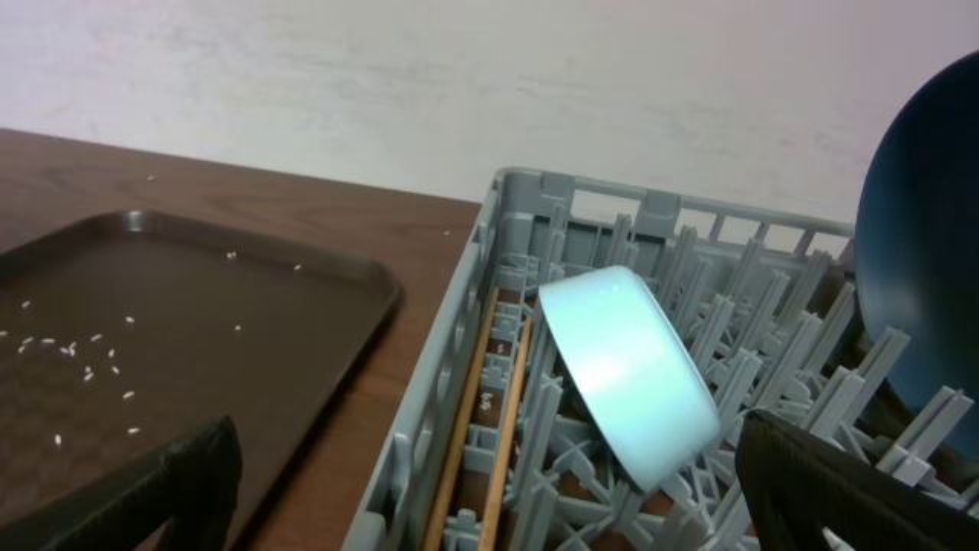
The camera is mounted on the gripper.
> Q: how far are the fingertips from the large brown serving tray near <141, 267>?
approximately 42.9 cm
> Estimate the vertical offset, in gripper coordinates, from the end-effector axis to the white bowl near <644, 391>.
6.4 cm down
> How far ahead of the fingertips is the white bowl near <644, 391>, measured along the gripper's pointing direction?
approximately 10.3 cm
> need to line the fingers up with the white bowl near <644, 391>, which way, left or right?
right
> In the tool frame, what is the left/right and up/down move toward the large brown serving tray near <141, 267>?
28.9 cm to the left / 9.5 cm down
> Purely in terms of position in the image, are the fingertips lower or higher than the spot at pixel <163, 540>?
higher
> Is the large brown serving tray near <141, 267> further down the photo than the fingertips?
no
